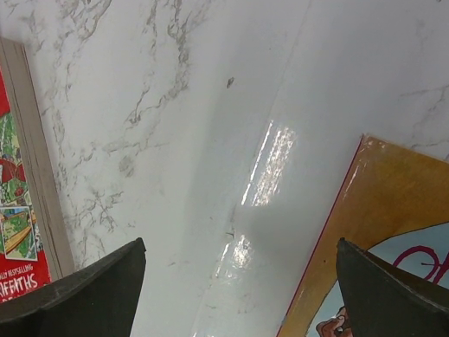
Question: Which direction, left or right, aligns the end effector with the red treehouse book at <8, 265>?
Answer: Left

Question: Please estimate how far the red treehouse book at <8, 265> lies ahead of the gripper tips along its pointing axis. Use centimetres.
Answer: 4.6 centimetres

